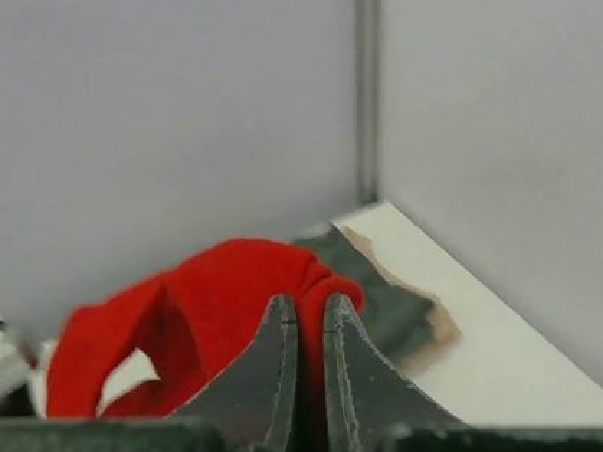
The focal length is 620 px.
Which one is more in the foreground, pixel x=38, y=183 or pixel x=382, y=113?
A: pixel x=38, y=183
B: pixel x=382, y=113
A

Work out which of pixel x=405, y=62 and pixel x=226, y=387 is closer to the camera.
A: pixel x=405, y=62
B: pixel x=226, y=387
B

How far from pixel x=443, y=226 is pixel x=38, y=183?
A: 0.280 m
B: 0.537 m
B

